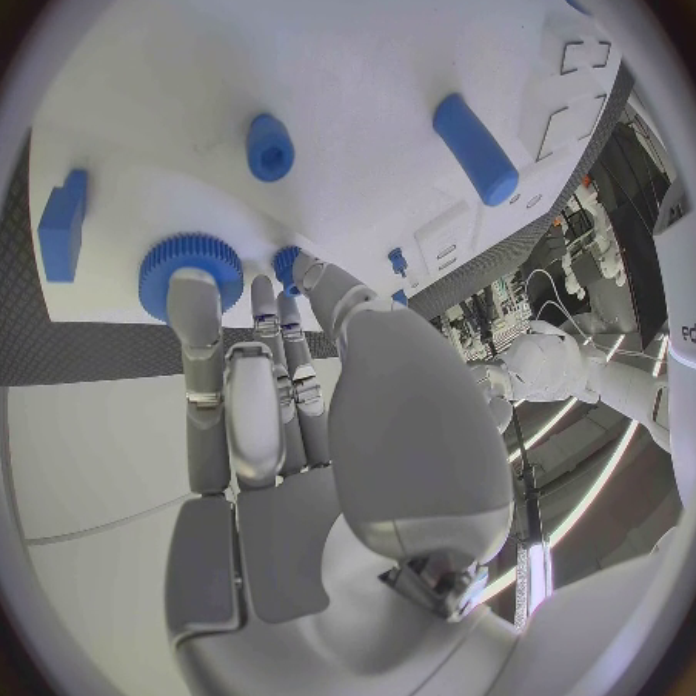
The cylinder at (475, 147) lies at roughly 6 centimeters from the camera.
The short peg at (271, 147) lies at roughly 4 centimeters from the camera.
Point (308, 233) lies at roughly 11 centimeters from the camera.
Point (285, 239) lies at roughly 12 centimeters from the camera.
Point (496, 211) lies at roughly 16 centimeters from the camera.
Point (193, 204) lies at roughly 7 centimeters from the camera.
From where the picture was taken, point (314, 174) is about 8 centimeters away.
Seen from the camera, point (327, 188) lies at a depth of 8 centimeters.
